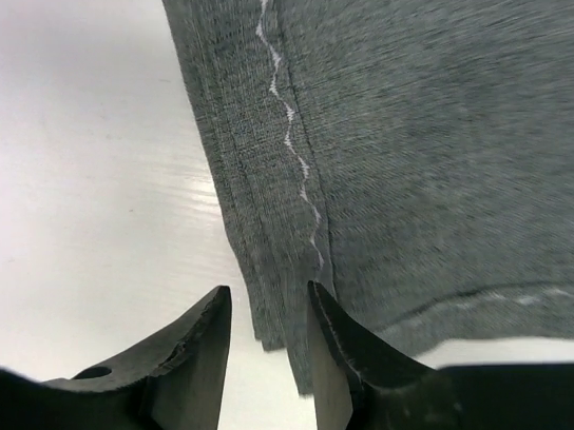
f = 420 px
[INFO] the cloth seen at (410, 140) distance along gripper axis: 48 millimeters
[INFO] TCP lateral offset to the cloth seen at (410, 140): Right 54 millimeters
